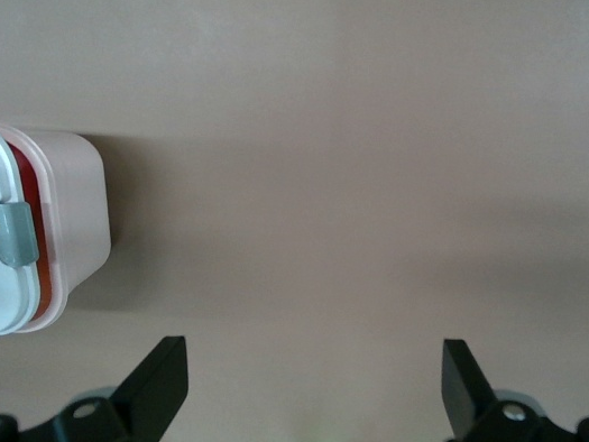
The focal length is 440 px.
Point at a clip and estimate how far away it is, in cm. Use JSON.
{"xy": [11, 237], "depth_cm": 41.3}
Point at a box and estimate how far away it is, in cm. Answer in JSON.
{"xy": [71, 203], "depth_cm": 49.0}
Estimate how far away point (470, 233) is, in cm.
57.6
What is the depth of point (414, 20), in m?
0.524
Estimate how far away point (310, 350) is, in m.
0.628
